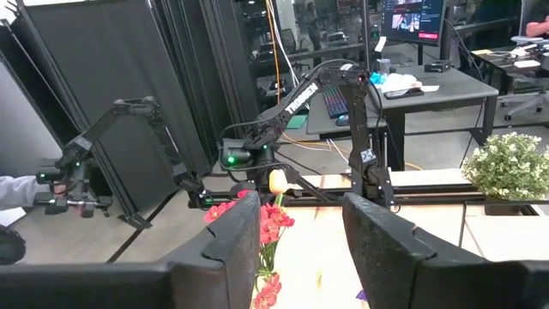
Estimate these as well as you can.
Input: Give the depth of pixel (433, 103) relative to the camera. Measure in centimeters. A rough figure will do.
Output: Looks like 113 centimeters.
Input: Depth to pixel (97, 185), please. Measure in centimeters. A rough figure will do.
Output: It's 265 centimeters away.
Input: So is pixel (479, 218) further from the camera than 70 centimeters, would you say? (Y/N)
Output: N
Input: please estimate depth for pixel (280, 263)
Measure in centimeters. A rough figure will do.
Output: The depth is 71 centimeters.
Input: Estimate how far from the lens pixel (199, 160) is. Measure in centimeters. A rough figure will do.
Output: Around 294 centimeters.
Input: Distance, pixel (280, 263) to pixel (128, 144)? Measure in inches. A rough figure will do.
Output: ~85 inches
